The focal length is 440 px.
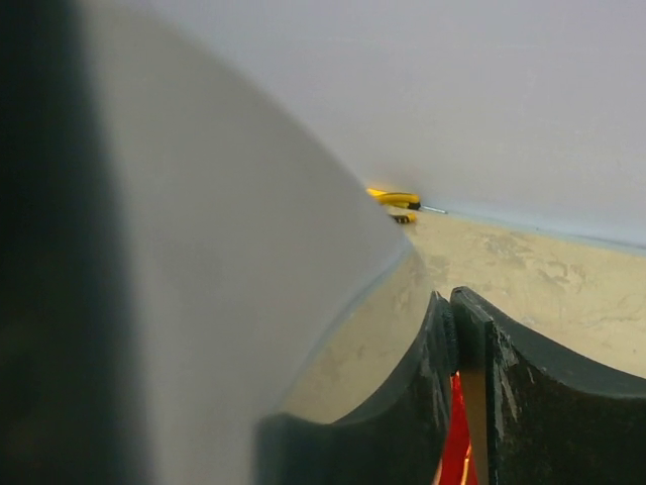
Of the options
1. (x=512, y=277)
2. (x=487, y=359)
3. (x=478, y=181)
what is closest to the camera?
(x=487, y=359)

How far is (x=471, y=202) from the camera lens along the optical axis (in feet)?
2.086

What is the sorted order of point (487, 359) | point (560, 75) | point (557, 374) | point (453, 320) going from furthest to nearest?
point (560, 75)
point (453, 320)
point (487, 359)
point (557, 374)

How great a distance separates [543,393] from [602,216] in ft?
1.909

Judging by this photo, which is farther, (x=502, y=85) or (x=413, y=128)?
(x=413, y=128)

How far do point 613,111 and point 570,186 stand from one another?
4.36 inches

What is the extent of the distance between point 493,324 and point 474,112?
499mm

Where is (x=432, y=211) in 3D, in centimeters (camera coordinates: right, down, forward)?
(17.0, -4.7, 66.2)

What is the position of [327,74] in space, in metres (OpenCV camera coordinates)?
(0.008, -0.235, 0.618)

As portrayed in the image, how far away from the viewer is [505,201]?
0.603 metres

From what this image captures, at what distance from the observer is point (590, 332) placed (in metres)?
0.460

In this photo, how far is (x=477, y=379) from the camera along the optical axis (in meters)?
0.109

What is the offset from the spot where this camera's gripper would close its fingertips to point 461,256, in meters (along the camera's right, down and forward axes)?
(0.174, 0.001, 0.431)

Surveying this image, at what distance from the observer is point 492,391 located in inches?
3.78

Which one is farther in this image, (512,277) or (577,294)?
(512,277)

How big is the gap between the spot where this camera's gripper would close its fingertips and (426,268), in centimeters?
44.3

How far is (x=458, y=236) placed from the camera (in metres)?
0.604

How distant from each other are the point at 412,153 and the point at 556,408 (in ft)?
1.964

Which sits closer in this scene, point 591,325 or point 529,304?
point 591,325

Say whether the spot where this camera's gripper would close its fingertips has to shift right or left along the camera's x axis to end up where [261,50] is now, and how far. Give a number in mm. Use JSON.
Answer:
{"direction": "left", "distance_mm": 102}

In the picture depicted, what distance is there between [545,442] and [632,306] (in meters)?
0.519

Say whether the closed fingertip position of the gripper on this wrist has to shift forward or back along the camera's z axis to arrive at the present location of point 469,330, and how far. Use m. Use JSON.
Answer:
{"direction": "back", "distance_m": 0.031}

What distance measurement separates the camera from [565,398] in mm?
58

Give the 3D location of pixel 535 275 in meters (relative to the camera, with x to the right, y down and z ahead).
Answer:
(0.270, 0.042, 0.529)

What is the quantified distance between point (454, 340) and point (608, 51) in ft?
1.465

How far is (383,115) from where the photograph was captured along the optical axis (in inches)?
24.21

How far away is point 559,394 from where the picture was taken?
0.060 m
